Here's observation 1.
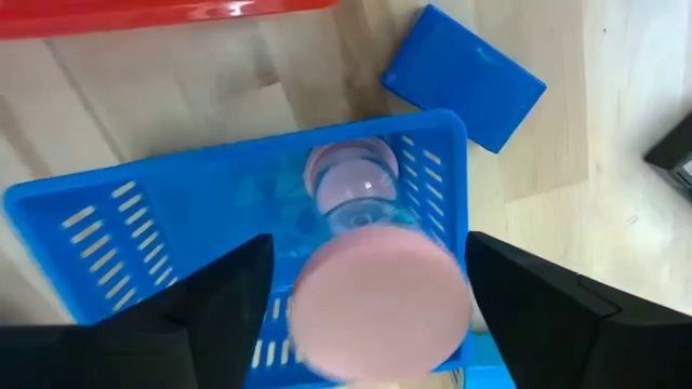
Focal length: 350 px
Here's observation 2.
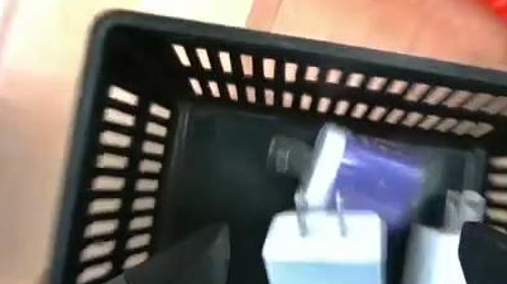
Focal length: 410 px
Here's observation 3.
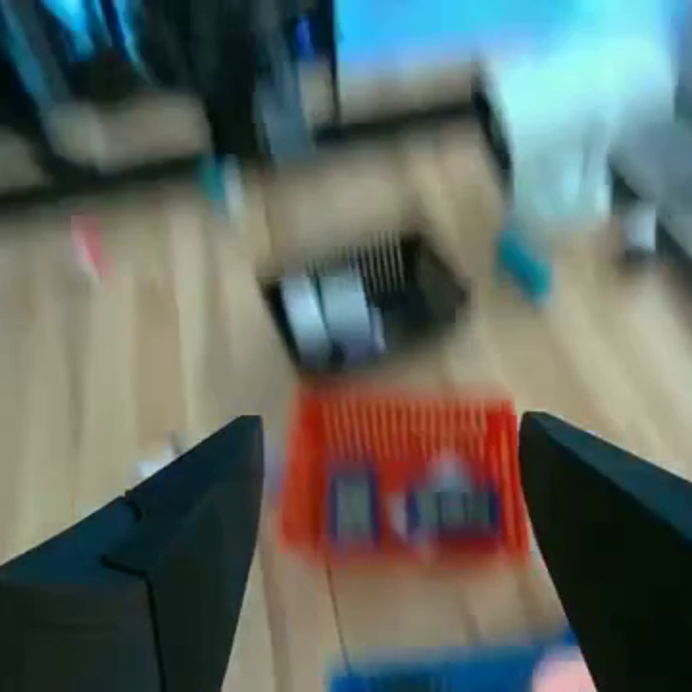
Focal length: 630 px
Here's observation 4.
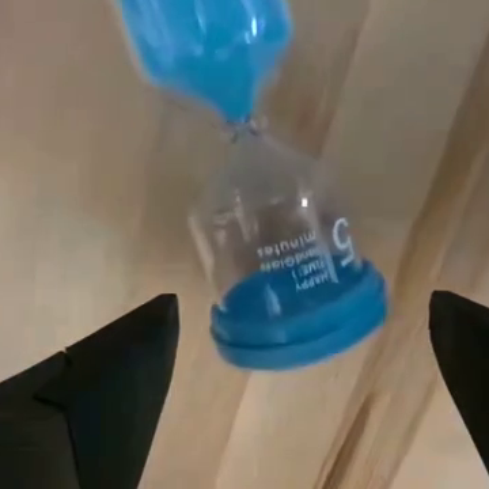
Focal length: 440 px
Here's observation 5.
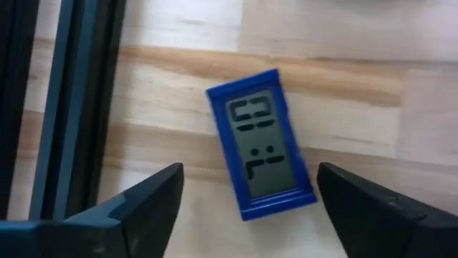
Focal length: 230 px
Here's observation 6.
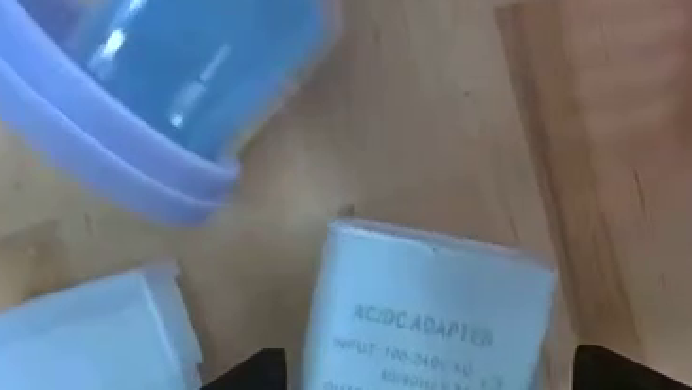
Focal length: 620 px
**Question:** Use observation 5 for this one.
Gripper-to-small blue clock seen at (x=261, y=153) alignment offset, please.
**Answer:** 0.4cm to the right, then 1.0cm up

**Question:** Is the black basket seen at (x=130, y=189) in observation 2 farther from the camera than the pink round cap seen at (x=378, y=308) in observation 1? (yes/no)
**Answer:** Yes

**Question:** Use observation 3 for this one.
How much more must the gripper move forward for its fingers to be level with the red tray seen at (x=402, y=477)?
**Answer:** 30.0cm

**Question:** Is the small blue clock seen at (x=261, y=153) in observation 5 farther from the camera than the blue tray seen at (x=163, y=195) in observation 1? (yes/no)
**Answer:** No

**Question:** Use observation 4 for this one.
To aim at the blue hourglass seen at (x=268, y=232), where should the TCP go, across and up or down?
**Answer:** 1.1cm to the left, then 2.1cm up

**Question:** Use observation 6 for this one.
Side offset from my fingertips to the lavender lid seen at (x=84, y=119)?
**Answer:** 4.6cm to the left

